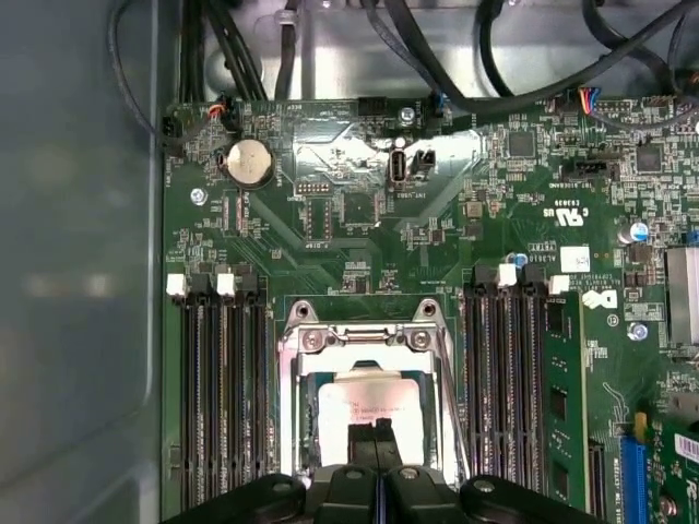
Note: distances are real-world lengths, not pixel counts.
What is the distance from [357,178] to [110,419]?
0.14 metres

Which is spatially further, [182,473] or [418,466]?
[182,473]

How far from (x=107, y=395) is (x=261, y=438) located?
0.07 metres

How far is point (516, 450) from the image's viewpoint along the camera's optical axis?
0.19 m

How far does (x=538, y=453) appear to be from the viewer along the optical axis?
18.5 centimetres

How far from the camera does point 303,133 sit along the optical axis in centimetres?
19.7

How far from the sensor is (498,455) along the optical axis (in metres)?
0.19

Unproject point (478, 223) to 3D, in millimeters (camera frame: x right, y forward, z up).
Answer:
(59, 194, 19)

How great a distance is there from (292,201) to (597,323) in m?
0.15

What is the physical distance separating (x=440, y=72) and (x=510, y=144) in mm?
55

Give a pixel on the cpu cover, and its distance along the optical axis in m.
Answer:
(367, 352), 0.185 m

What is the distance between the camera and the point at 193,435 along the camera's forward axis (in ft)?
0.61

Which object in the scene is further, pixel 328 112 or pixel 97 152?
pixel 328 112

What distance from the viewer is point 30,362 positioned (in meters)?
0.12

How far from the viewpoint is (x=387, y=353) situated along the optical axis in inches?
7.27

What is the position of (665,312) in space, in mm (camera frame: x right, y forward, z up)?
(142, 192, -21)

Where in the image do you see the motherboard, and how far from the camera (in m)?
(360, 217), 0.194 m

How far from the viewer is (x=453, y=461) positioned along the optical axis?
186 millimetres

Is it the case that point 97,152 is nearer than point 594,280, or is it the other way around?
point 97,152
